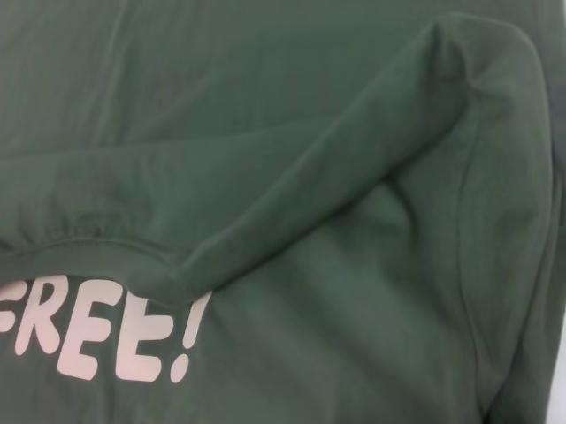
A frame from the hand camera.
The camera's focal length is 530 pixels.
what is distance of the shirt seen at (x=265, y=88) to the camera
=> 11.9 in
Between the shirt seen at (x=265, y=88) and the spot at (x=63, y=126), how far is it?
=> 6.2 in
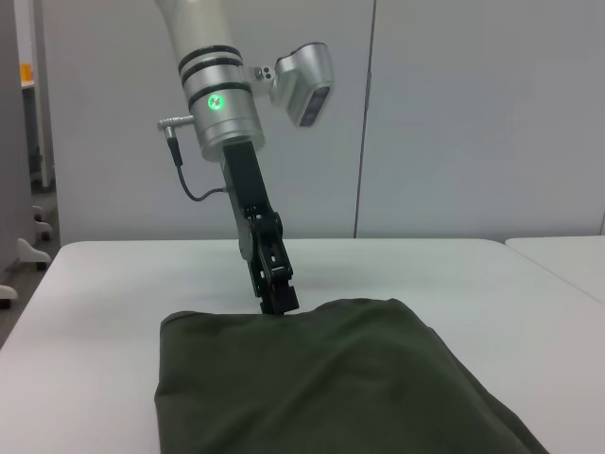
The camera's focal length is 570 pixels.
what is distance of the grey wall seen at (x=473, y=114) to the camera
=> 31.2 in
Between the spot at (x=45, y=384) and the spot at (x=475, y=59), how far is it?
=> 25.1 in
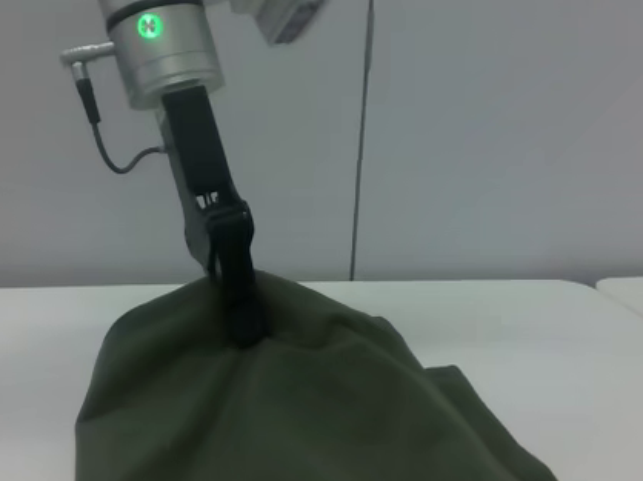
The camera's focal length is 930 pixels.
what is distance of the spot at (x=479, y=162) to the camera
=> 32.3 in
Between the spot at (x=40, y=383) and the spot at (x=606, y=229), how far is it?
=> 21.2 in
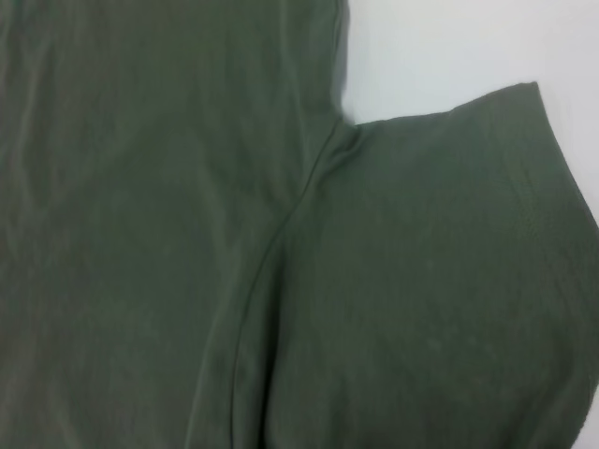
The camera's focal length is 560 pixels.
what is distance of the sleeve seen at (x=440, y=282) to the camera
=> 9.0 in
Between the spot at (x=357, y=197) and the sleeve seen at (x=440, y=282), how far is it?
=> 2.1 in
